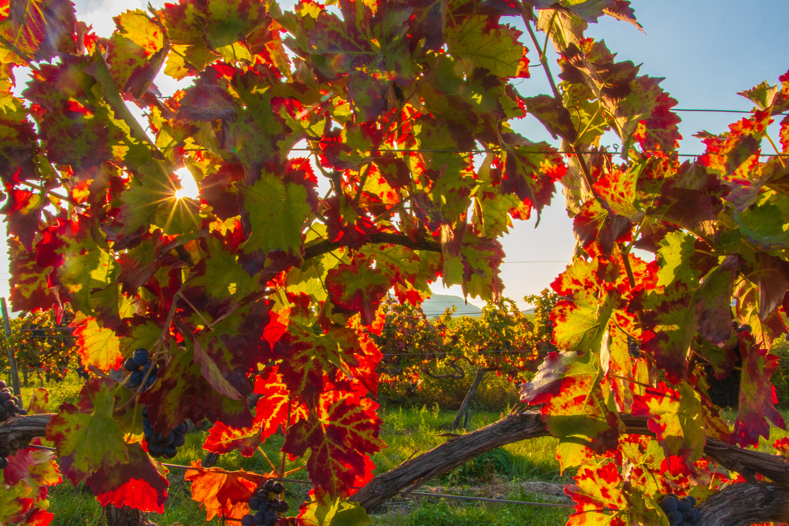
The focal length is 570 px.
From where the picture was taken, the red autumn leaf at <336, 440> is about 0.557 m away.
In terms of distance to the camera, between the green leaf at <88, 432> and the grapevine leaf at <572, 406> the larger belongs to the grapevine leaf.
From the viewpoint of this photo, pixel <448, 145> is 0.505 m away.
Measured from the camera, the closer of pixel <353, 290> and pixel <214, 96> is pixel <214, 96>.
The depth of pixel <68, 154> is 0.466 m.
